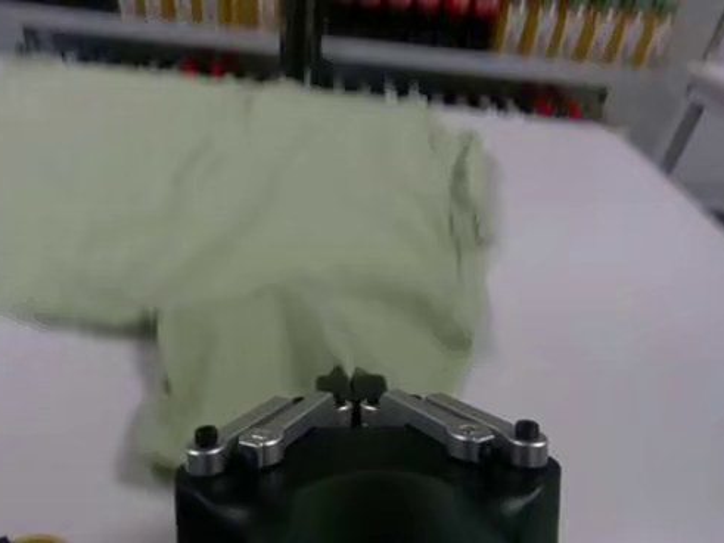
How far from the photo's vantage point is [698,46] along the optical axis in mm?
1176

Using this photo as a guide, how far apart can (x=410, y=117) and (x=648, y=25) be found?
989mm

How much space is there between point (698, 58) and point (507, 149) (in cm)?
96.2

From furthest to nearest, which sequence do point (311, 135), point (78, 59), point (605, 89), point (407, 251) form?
point (605, 89), point (78, 59), point (311, 135), point (407, 251)

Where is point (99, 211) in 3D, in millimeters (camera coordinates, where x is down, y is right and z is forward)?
(-43, -191, 346)

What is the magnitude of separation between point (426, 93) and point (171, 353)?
4.484 feet

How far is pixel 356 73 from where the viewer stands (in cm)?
148.6

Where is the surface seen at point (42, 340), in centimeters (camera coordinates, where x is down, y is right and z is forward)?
(3.6, -16.7, 24.5)

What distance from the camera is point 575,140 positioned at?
595 millimetres

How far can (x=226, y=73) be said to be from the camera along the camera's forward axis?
1.36 meters

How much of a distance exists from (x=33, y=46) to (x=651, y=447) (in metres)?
1.85

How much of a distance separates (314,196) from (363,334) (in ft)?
0.53

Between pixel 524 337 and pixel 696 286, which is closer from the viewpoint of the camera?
pixel 524 337

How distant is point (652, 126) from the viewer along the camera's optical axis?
1.36 m

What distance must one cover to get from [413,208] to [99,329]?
24.2cm

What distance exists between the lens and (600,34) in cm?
122.7

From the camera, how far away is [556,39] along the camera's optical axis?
1.24 meters

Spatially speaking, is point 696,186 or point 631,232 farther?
point 696,186

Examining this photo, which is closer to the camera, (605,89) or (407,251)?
(407,251)

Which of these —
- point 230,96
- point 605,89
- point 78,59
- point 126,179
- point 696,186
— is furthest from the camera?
point 696,186

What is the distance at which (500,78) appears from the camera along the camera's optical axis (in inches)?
58.62

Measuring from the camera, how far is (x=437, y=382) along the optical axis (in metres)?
0.26

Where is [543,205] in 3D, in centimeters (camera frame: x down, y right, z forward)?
(-5.8, 16.0, 44.1)
